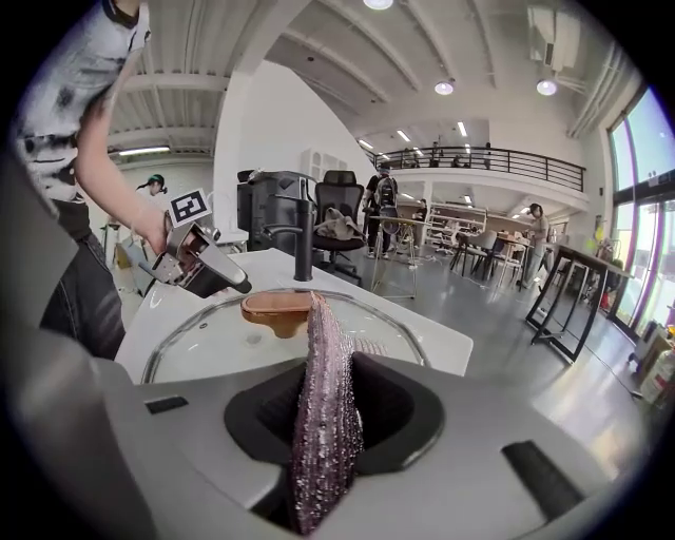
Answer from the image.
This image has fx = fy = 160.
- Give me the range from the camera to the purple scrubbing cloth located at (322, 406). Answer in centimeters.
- The depth is 6.4 centimeters.
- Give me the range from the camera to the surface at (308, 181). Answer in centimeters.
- The depth is 155.5 centimeters.
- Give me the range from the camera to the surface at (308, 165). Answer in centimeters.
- The depth is 249.4 centimeters.
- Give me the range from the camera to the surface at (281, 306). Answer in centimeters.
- The depth is 13.4 centimeters.
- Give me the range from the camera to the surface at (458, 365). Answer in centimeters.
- The depth is 14.3 centimeters.
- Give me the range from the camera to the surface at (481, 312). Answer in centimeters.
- The depth is 114.5 centimeters.
